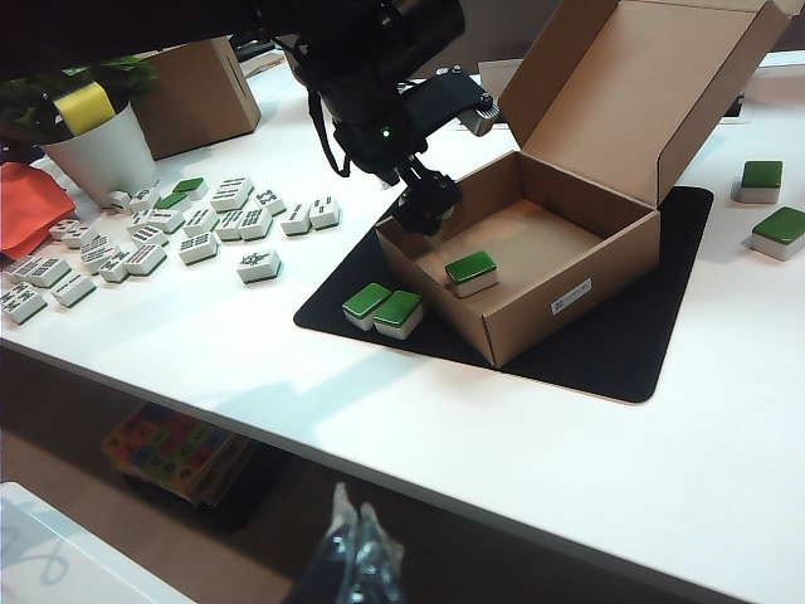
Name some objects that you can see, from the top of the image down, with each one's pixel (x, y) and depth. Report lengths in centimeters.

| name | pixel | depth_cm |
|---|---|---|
| brown cardboard box | [200, 95] | 103.8 |
| open cardboard box | [614, 100] | 57.0 |
| yellow sponge | [84, 108] | 87.3 |
| white plant pot | [115, 155] | 93.1 |
| green mahjong tile | [756, 174] | 55.5 |
| white mahjong tile | [268, 199] | 80.4 |
| red cloth | [32, 201] | 93.7 |
| white mahjong tile | [325, 213] | 73.1 |
| white mahjong tile | [203, 220] | 80.9 |
| white mahjong tile | [297, 222] | 73.6 |
| white mahjong tile | [254, 224] | 75.5 |
| white mahjong tile | [228, 228] | 77.0 |
| white mahjong tile | [204, 246] | 75.2 |
| white mahjong tile | [146, 258] | 76.8 |
| white mahjong tile | [264, 264] | 67.4 |
| white mahjong tile | [74, 287] | 76.0 |
| green mahjong tile | [370, 297] | 56.4 |
| black mat | [618, 349] | 46.5 |

